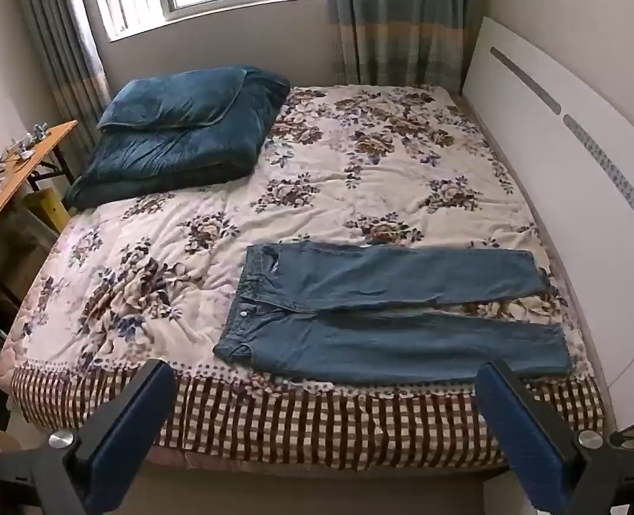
What is the depth value of the white headboard at (589, 184)? No need to be exact. about 77 centimetres
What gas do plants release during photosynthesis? Oxygen
What's the camera's distance to the folded blue blanket at (180, 131)? No need to be exact. about 133 centimetres
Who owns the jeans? I can't tell who owns them from the photo.
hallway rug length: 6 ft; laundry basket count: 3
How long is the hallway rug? 6 ft
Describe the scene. A pair of blue jeans lies flat on a bed with a floral cover that has a checkered border. A folded dark blue blanket sits near the window, with curtains on either side and a white headboard on the right. Two gripper fingers reach in from the bottom corners.
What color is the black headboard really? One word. White
